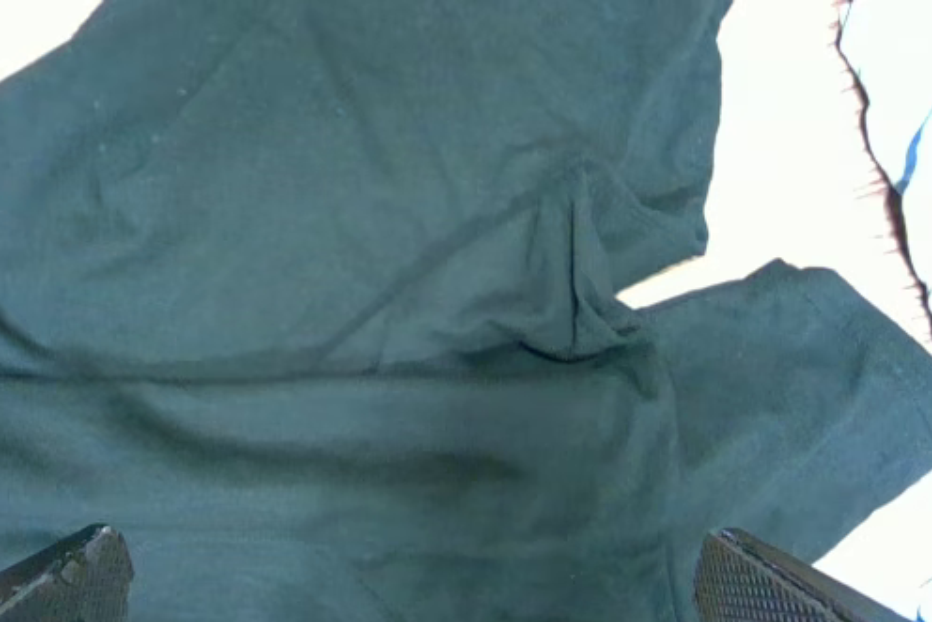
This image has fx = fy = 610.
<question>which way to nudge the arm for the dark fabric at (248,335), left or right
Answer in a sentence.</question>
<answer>The dark fabric at (248,335) lies to the gripper's left.</answer>
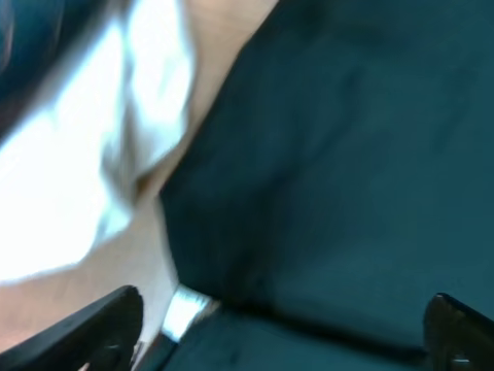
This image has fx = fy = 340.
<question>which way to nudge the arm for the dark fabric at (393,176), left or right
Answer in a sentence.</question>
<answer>The dark fabric at (393,176) lies to the gripper's right.</answer>
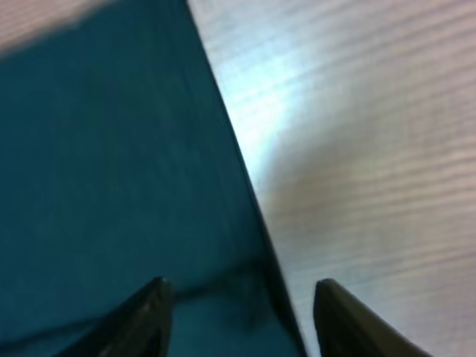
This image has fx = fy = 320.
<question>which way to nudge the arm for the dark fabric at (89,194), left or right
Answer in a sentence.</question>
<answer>The dark fabric at (89,194) lies to the gripper's left.</answer>
